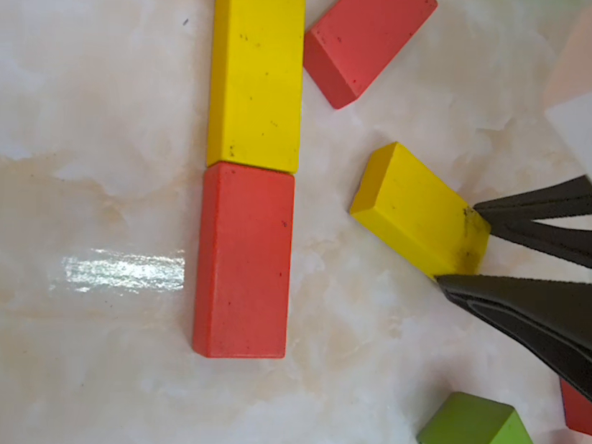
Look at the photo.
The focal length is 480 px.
length estimate for the slanted yellow block at <407, 207> - 6cm
the slanted yellow block at <407, 207> aperture needed - 3cm
